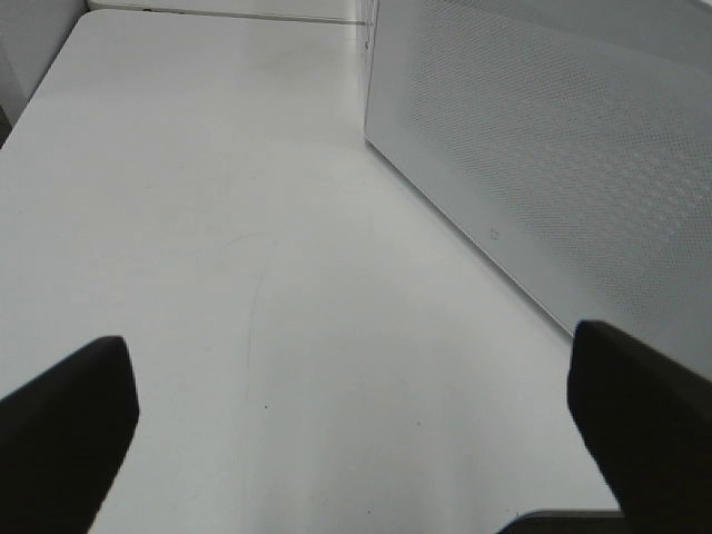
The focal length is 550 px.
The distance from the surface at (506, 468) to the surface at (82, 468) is 30.7 centimetres.
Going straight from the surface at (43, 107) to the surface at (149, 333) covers 31.2 centimetres.
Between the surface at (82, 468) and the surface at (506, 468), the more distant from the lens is the surface at (506, 468).
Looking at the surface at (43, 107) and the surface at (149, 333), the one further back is the surface at (43, 107).
